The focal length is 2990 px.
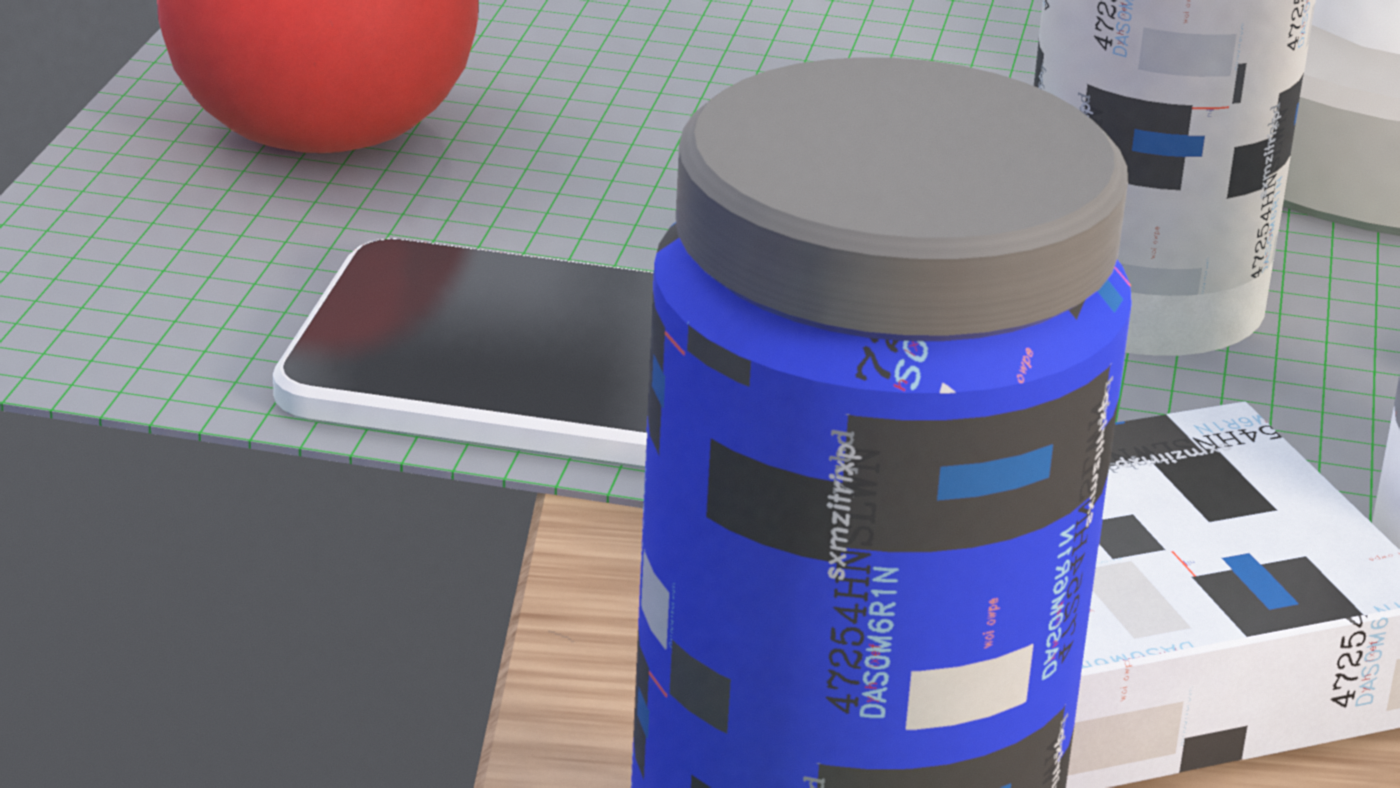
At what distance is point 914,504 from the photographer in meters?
0.39

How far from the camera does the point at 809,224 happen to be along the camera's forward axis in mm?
380

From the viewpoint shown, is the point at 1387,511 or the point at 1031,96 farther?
the point at 1387,511

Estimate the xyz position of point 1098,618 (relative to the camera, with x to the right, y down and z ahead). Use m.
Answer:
(0.069, 0.039, 0.519)

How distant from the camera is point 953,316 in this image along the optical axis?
382mm

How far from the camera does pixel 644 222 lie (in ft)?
2.31

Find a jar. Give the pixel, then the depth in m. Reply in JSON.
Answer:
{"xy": [877, 432], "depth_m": 0.387}

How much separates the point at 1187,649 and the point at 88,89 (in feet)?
7.13

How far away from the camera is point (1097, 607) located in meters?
0.52

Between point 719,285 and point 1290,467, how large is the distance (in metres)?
0.20

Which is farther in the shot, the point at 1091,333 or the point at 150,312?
the point at 150,312

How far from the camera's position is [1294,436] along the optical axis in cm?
63.0

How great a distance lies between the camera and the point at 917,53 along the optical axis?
2.614 ft

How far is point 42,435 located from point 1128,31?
1556 mm

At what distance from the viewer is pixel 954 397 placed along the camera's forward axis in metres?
0.39

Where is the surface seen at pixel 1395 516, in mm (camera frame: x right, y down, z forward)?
(130, 23, 557)

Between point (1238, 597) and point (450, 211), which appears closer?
point (1238, 597)
